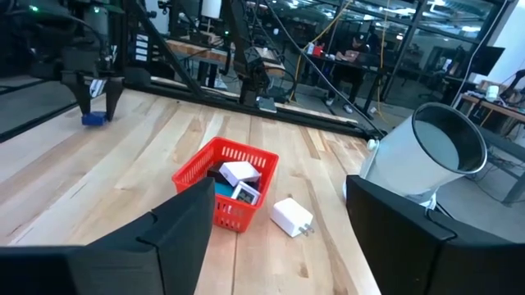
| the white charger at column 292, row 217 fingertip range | 25.8 centimeters |
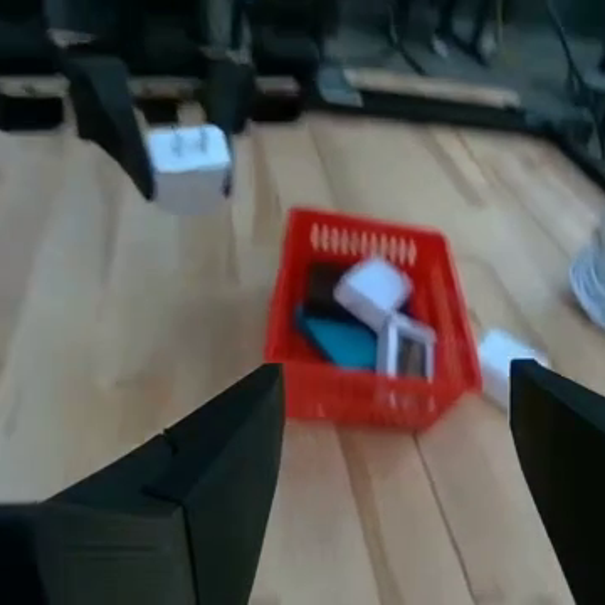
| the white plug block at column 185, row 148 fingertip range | 20.6 centimeters |
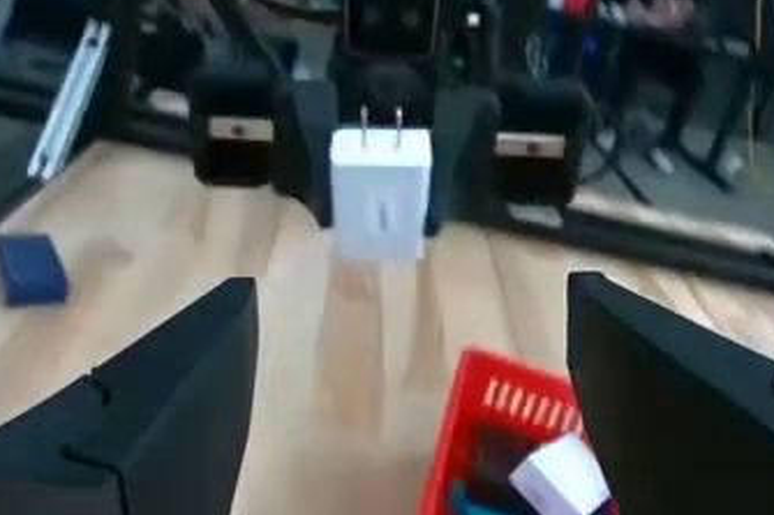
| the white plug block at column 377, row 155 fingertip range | 16.7 centimeters |
